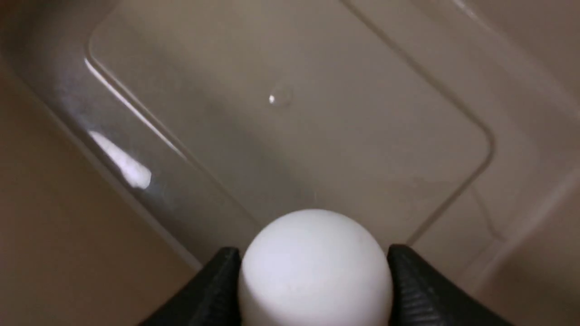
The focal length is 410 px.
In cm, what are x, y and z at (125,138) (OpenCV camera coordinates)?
(-7.8, -1.4, 18.5)

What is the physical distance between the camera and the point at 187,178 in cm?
18.3

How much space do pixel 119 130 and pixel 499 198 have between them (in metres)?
0.169

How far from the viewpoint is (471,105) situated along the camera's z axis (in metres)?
0.178

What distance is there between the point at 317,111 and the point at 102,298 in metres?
0.109

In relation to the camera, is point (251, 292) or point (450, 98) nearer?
point (251, 292)

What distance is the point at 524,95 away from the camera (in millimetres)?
177

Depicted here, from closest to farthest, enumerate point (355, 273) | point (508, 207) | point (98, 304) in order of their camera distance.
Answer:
1. point (355, 273)
2. point (98, 304)
3. point (508, 207)

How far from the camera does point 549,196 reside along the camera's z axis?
174 millimetres

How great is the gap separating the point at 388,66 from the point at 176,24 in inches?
3.83

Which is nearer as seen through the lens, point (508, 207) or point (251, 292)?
point (251, 292)

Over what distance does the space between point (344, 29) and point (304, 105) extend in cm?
3.8

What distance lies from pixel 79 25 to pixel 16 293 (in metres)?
0.129

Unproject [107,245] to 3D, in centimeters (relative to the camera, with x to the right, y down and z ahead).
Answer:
(-6.9, 2.7, 15.0)

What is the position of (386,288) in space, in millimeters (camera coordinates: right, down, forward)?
(21, 28, 99)

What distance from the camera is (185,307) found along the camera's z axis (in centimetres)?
8.3

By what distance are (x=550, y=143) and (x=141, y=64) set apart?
0.182 m

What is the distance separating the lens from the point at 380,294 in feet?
0.317

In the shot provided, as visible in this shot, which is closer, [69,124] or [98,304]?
[98,304]

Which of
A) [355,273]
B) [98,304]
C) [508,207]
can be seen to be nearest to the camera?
[355,273]

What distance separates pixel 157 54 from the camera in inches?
7.39

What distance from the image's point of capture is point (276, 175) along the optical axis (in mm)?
181

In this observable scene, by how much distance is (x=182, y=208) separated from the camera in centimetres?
18.2
